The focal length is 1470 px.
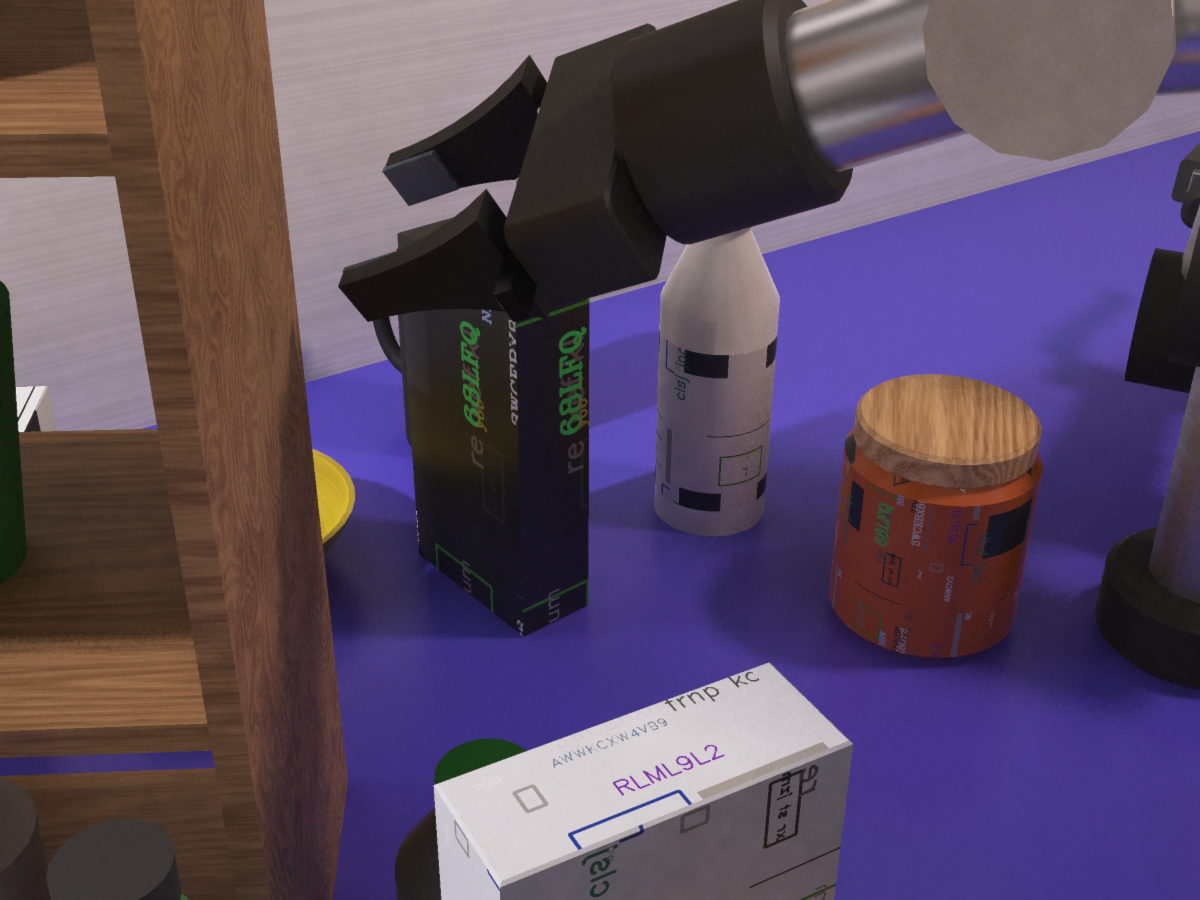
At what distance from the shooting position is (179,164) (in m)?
0.319

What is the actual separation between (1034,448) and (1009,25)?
11.42 inches

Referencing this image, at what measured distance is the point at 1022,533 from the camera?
635mm

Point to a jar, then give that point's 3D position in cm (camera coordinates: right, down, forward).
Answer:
(935, 515), at (14.0, 2.7, 61.5)

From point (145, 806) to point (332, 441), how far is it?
295 mm

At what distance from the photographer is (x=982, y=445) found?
61.5 centimetres

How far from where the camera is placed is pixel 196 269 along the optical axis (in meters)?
0.333

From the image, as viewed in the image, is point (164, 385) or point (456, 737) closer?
point (164, 385)

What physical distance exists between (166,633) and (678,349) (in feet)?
1.137

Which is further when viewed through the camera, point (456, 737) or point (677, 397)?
point (677, 397)

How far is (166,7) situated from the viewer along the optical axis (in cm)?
31.0

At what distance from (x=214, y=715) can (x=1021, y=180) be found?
97.2 cm

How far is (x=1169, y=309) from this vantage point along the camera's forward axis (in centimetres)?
67.4

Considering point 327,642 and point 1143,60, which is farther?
point 327,642

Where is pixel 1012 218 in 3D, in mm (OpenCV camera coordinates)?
(314, -176, 1119)

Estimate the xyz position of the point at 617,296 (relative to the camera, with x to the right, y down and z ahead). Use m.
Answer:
(0.012, -0.104, 0.993)

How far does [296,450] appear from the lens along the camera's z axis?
1.563 feet

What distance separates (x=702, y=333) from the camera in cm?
68.8
